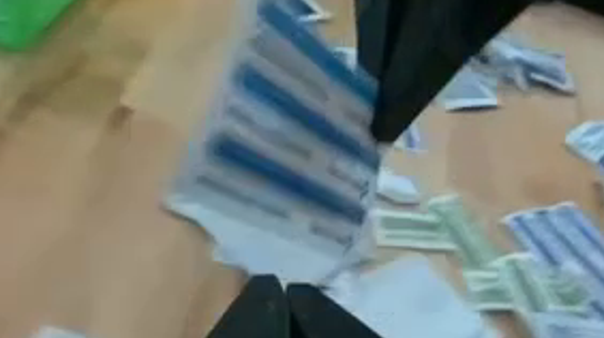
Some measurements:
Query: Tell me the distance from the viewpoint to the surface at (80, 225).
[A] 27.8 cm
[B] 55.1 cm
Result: [A]
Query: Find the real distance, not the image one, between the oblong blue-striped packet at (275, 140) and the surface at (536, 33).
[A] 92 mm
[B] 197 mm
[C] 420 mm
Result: [C]
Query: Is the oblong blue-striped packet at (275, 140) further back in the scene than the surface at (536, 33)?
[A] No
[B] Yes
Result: [A]
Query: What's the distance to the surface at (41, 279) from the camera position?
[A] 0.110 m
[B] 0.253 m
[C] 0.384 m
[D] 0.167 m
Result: [B]
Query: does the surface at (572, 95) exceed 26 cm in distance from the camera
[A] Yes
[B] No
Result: [A]
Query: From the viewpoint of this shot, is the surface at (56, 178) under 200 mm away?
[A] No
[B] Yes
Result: [A]
